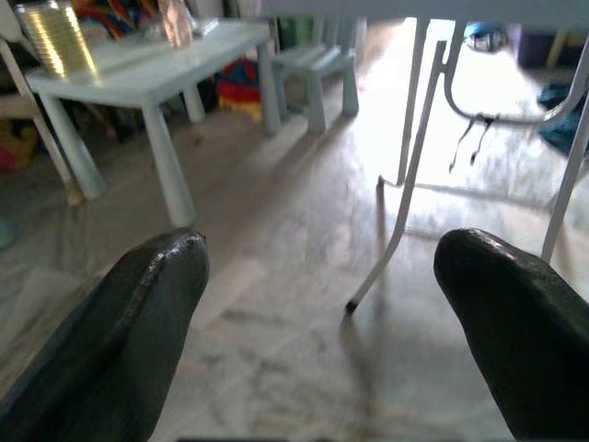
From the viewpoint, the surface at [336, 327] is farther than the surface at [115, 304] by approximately 863mm.
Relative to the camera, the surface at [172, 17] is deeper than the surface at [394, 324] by 288mm.
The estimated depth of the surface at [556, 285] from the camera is 70mm.
